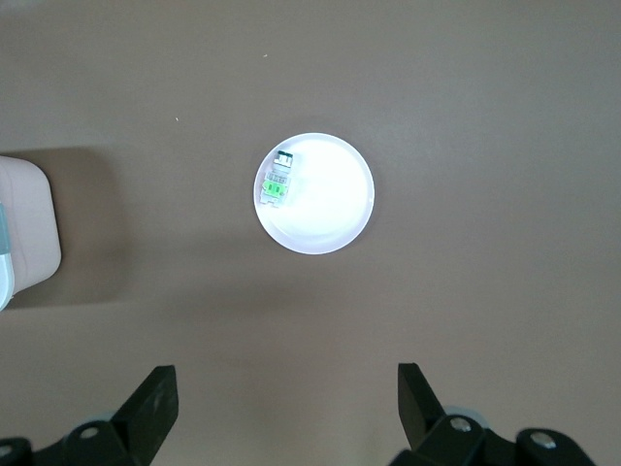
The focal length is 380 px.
Question: Give the distance from the end effector fingertips to the green-and-grey component at column 275, row 189. Reply in plain English.
Answer: 42.3 centimeters from the fingertips.

